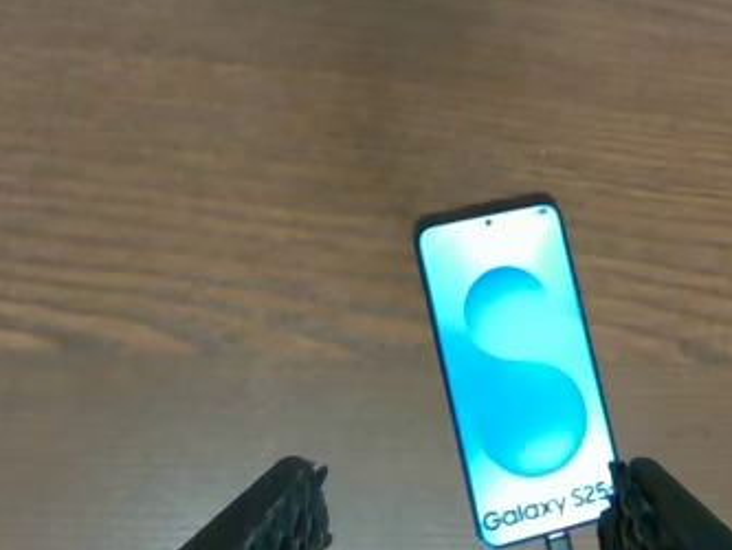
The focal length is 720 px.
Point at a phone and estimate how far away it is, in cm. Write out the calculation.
Pixel: (526, 399)
Opposite edges: (484, 203), (554, 530)
Size in pixels = sqrt((554 - 484)**2 + (530 - 203)**2) = 334 px
Physical size ~ 16.3 cm
Depth = focal length * physical size / size in pixels = 720 * 16.3 / 334 = 35.1 cm
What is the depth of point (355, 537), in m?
0.332
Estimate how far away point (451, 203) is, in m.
0.361
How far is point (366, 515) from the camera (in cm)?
33.4
